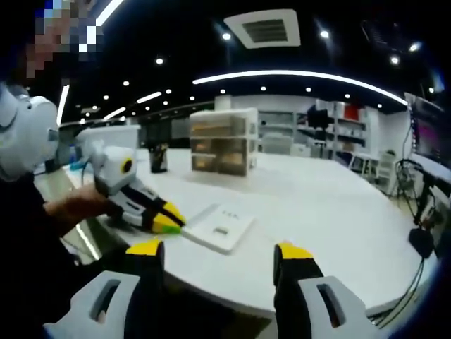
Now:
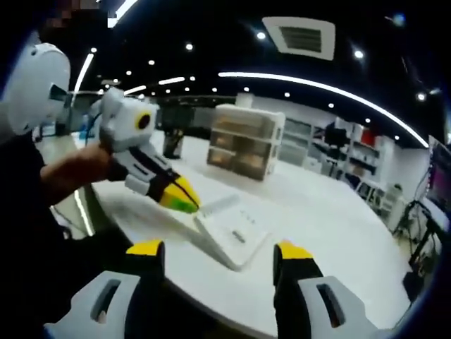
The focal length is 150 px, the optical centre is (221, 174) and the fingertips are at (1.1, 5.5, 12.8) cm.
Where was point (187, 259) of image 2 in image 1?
[185, 257]
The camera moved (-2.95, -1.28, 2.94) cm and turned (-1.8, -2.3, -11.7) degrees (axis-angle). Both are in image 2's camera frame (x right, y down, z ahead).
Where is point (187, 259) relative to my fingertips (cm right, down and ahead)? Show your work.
In image 1: (185, 257)
Lens distortion: too large to triangulate
Estimated depth ≈ 15.7 cm
Right of the camera ≈ -4.1 cm
Down from the camera ≈ 10.2 cm
Offset = (right, down, depth) − fingertips = (-4.1, 10.2, 15.7) − (1.1, 5.5, 12.8) = (-5.2, 4.7, 2.9) cm
Between the fingers? no
